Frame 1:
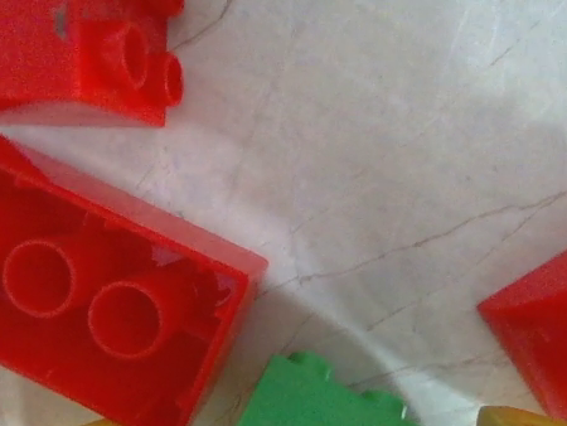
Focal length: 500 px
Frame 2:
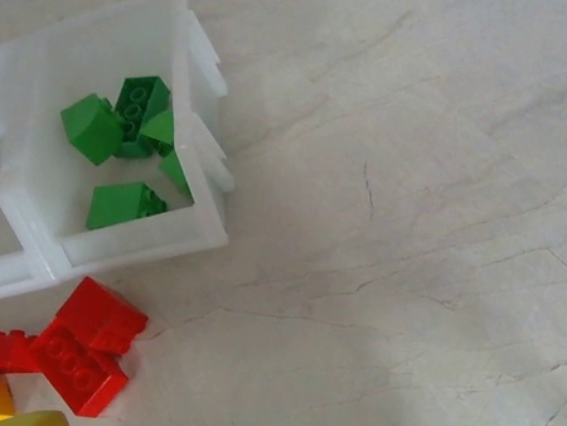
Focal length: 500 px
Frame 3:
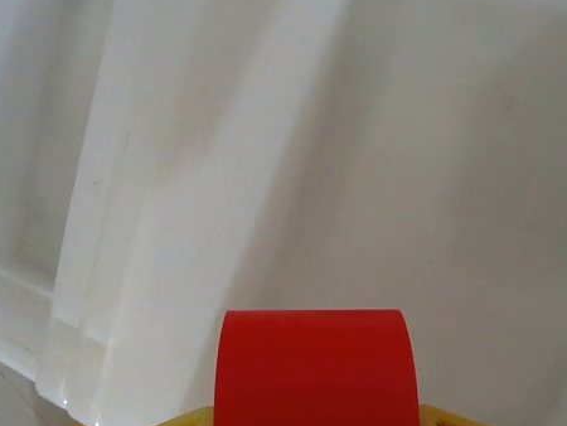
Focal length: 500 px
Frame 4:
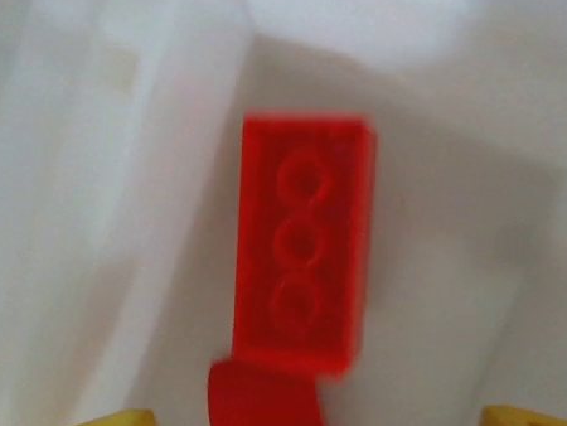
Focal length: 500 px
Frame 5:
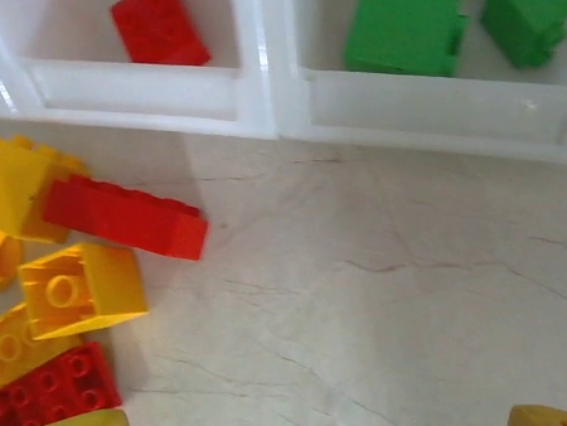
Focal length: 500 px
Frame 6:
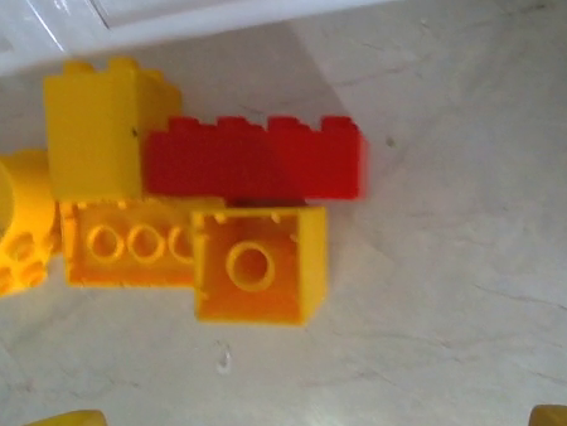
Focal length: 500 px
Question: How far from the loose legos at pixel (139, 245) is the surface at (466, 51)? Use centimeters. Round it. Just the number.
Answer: 13

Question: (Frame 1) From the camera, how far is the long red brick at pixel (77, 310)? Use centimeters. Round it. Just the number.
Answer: 9

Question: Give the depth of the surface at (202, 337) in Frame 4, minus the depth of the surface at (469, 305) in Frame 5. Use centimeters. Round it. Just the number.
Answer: -5

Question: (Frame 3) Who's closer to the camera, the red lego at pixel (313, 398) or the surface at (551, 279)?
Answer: red lego at pixel (313, 398)

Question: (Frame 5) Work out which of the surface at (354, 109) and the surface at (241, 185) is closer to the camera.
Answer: surface at (354, 109)

